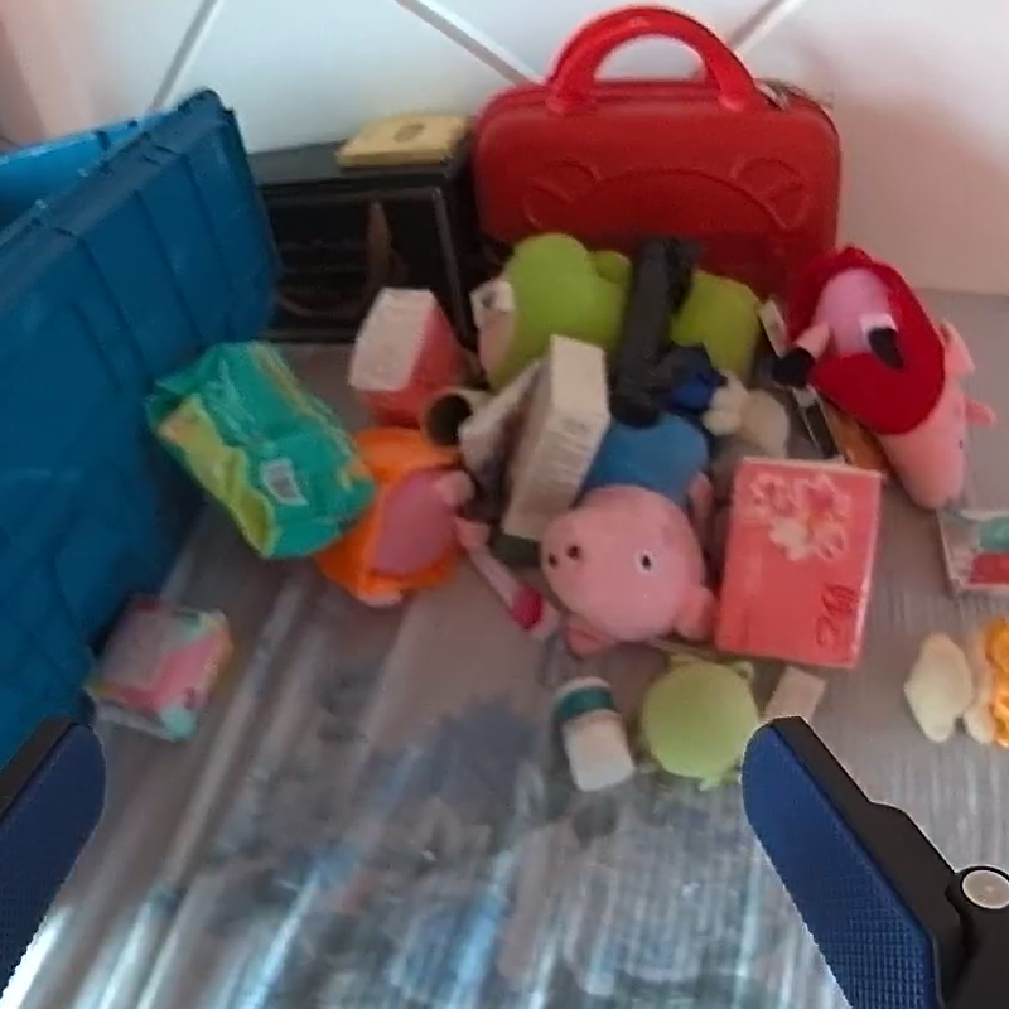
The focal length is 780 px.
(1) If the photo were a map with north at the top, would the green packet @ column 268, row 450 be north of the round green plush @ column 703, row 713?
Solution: yes
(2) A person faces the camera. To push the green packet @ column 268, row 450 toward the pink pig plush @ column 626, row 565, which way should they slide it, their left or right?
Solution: left
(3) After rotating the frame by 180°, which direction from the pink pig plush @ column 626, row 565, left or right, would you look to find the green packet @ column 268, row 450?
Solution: right
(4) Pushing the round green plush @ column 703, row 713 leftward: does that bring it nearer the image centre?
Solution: yes
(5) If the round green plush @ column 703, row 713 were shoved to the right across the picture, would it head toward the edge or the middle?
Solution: the edge
